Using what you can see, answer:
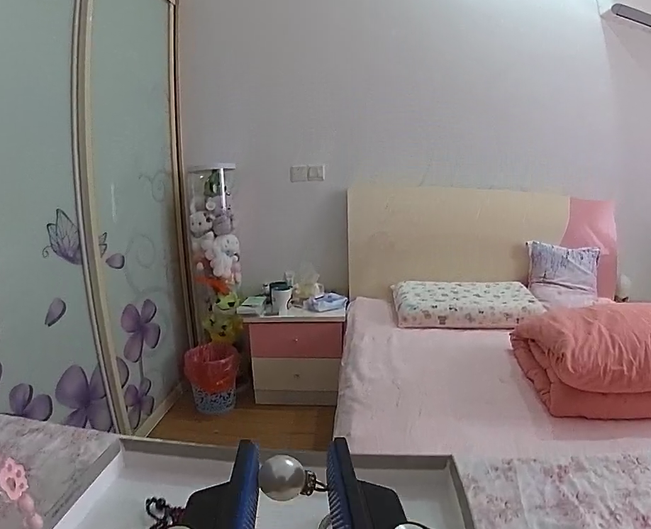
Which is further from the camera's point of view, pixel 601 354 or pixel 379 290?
pixel 379 290

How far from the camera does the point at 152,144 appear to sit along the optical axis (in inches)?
76.65

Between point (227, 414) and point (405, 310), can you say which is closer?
point (405, 310)

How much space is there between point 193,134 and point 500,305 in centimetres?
173.7

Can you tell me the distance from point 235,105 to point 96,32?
889mm

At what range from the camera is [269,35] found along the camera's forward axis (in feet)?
6.94

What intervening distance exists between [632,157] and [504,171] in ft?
2.81

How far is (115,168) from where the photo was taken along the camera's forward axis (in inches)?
64.21

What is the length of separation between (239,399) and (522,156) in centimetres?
192.5

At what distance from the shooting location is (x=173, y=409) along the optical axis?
6.483 feet

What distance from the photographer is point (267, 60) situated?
213.5 cm

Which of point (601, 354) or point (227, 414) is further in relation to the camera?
point (227, 414)

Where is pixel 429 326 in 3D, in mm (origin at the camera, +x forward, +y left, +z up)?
(1725, -421, -241)

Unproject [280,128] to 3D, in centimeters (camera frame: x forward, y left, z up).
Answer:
(218.1, 22.0, 70.7)

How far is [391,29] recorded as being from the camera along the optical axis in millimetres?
2060

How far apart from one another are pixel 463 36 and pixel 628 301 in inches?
66.56

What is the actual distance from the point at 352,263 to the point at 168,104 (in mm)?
1281

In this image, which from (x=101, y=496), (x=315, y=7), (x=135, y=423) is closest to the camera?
(x=101, y=496)

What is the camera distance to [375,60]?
6.864 ft

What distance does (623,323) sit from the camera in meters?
1.04

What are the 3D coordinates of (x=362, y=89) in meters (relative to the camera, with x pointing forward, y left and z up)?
(2.121, -0.195, 0.903)

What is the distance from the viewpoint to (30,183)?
1.14 metres

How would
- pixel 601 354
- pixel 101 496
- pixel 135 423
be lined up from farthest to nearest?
pixel 135 423, pixel 601 354, pixel 101 496
